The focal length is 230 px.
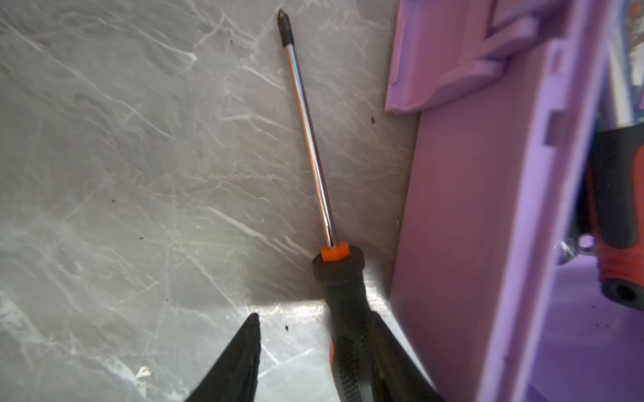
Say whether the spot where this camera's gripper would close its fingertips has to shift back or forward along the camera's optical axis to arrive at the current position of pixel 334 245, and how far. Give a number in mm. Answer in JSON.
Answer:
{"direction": "forward", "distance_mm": 20}

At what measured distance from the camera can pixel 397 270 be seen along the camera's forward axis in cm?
11.4

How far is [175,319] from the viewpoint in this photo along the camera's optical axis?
0.118m

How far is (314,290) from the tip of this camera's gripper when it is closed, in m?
0.027

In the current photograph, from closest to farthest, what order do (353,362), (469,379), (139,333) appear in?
(469,379) < (353,362) < (139,333)

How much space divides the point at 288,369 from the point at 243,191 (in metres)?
0.095

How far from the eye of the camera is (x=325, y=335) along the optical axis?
12.4 centimetres

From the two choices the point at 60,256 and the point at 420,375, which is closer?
the point at 420,375

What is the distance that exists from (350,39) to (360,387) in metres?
0.147

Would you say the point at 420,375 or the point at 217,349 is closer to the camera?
the point at 420,375

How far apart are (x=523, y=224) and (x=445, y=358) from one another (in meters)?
0.047

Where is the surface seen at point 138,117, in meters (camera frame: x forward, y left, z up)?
(0.106, 0.083, 0.035)

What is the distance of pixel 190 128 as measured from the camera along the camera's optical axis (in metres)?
0.108

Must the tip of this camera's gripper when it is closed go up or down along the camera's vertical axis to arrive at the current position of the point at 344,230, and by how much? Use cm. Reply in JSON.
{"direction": "up", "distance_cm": 3.5}

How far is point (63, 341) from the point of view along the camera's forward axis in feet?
0.381

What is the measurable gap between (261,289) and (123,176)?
0.085 meters

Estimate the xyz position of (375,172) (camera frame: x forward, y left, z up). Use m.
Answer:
(0.115, -0.031, 0.012)

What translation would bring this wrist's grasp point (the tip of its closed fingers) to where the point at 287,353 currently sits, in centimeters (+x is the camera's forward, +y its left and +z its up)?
(3.0, 1.4, -2.9)

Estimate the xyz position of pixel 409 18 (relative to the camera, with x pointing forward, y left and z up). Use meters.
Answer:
(0.100, -0.042, 0.074)

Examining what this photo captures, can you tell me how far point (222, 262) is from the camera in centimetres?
11.6

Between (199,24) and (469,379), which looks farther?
(199,24)

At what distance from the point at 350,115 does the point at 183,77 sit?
0.080m

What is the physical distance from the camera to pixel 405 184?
0.383ft

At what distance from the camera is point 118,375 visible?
120 millimetres

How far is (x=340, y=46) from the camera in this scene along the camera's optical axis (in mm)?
108

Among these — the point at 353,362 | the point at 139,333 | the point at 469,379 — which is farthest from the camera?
the point at 139,333

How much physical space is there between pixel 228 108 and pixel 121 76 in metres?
0.050
